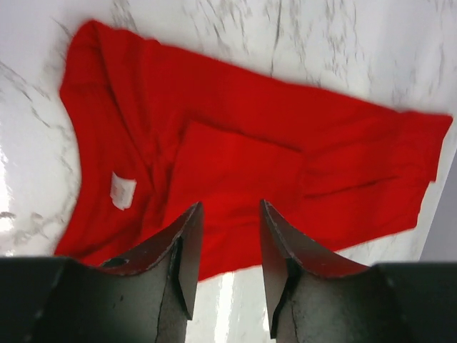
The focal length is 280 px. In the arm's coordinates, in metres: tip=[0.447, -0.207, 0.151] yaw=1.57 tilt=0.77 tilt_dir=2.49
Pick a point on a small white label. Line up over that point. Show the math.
Small white label: pixel (123, 187)
Going straight down, the gripper lands at: (160, 159)
Offset right in the image ≈ -0.035 m
Offset up in the image ≈ -0.020 m
Image right, in the arm's axes = (cos(yaw), sin(yaw)) = (cos(1.57), sin(1.57)) = (0.001, 1.000)
Image up, in the arm's axes = (-sin(yaw), cos(yaw)) = (-1.000, 0.001)
Move = offset right × image right + offset up × image up = -0.035 × (0.001, 1.000) + (-0.020) × (-1.000, 0.001) = (0.020, -0.035) m
Target = tip + move = (0.447, -0.207) + (0.020, -0.035) = (0.467, -0.242) m
Distance to move = √(0.020² + (-0.035)²) = 0.040 m
Lined up already (within 0.02 m)? 0.040 ≥ 0.02, so no
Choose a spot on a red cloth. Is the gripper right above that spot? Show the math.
Red cloth: pixel (184, 123)
Going straight down, the gripper lands at: (160, 159)
Offset right in the image ≈ 0.025 m
Offset up in the image ≈ 0.030 m
Image right, in the arm's axes = (cos(yaw), sin(yaw)) = (cos(1.57), sin(1.57)) = (0.001, 1.000)
Image up, in the arm's axes = (-sin(yaw), cos(yaw)) = (-1.000, 0.001)
Move = offset right × image right + offset up × image up = 0.025 × (0.001, 1.000) + 0.030 × (-1.000, 0.001) = (-0.030, 0.025) m
Target = tip + move = (0.447, -0.207) + (-0.030, 0.025) = (0.417, -0.182) m
Distance to move = √((-0.030)² + 0.025²) = 0.039 m
Lined up (within 0.02 m)? 0.039 ≥ 0.02, so no
